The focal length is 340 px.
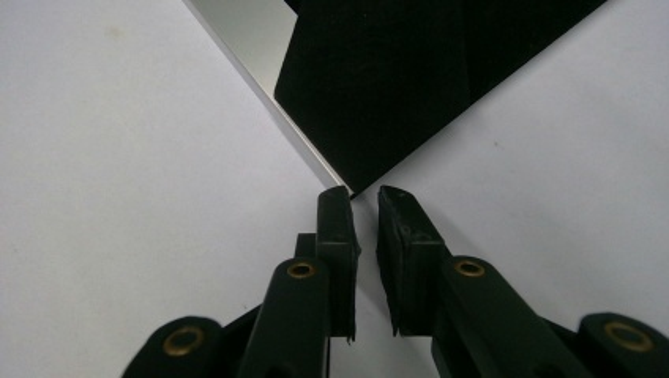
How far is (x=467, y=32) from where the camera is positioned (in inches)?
4.88

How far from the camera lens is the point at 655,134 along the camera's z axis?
11.2 cm

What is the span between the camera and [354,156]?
12.0cm

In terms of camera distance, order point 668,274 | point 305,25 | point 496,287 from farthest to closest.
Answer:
point 305,25 > point 668,274 > point 496,287

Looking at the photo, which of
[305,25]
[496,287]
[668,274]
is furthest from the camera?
[305,25]

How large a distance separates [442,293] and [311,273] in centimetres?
2.5

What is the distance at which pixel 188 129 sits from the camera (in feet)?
0.439

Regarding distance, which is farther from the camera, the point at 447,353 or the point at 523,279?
the point at 523,279

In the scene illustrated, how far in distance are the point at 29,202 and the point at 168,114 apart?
2.56 inches

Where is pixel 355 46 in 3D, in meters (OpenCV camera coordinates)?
(0.008, -0.053, 0.128)

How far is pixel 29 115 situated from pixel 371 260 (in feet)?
0.510

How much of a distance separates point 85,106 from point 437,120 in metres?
0.142

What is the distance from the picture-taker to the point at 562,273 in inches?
4.18

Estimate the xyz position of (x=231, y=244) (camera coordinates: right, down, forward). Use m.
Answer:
(-0.036, 0.020, 0.121)

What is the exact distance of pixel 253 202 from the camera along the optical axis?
0.124 metres

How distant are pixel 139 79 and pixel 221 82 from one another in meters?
0.037

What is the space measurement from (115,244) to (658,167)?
188mm

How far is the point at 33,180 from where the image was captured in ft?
0.450

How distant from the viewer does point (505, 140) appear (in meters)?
0.117

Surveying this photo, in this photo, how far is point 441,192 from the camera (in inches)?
4.57

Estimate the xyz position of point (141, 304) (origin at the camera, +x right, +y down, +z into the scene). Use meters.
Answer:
(-0.068, 0.041, 0.120)

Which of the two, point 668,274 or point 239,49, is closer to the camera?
point 668,274

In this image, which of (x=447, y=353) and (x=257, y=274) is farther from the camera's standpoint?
(x=257, y=274)
